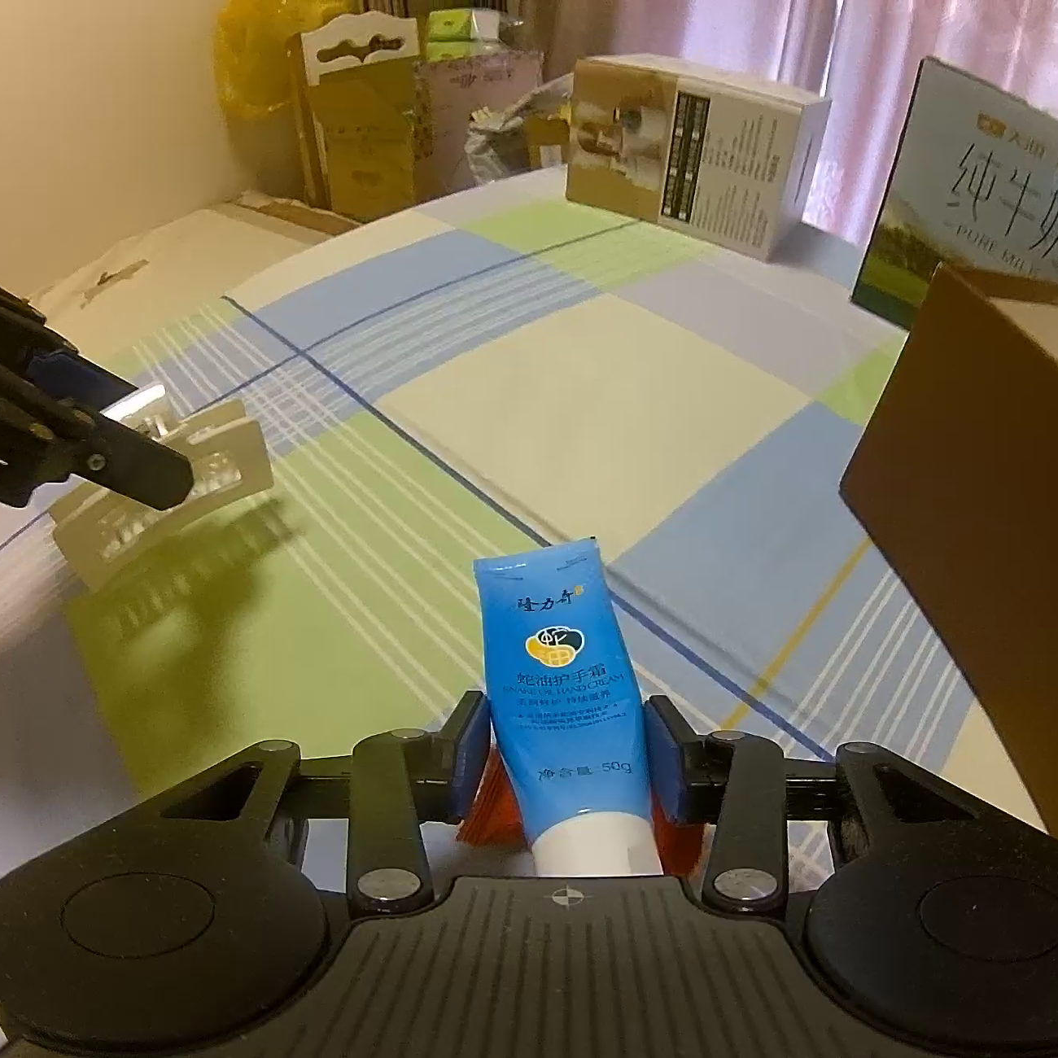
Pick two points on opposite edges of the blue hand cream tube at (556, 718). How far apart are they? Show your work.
Actual span ≈ 3.3 cm
Edge pixels: (494, 730), (640, 703)
Apparent span = √((640 - 494)² + (730 - 703)²) = 148 px
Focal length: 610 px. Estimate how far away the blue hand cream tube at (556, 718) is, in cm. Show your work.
Depth = focal length · actual span / apparent span = 610 · 3.3 / 148 = 13.6 cm
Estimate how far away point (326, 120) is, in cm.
89.6
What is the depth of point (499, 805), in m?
0.134
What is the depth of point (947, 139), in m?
0.256
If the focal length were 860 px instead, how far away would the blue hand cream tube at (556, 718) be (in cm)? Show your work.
Depth = focal length · actual span / apparent span = 860 · 3.3 / 148 = 19.2 cm
